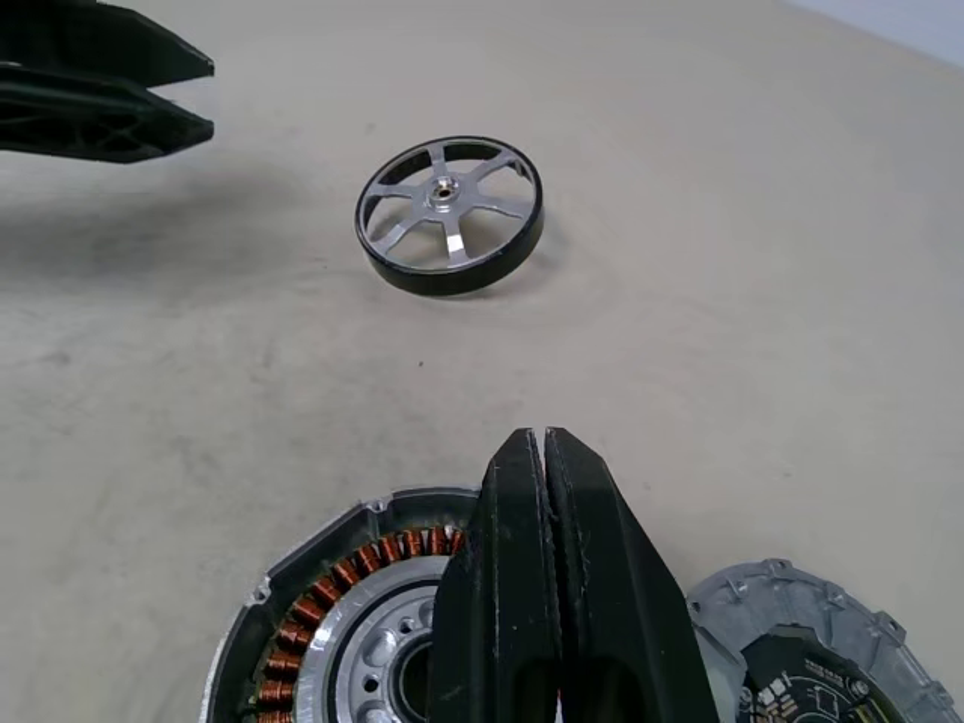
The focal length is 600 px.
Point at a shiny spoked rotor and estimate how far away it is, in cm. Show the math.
Location: (454, 192)
Endpoints: (356, 216), (541, 216)
Apparent size = 541 - 356 = 185 px
Actual size ≈ 7.7 cm
Depth = focal length × actual size / apparent size = 600 × 7.7 / 185 = 25.0 cm
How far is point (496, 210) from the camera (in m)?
0.23
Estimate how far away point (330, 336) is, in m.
0.22
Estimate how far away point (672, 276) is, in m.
0.25
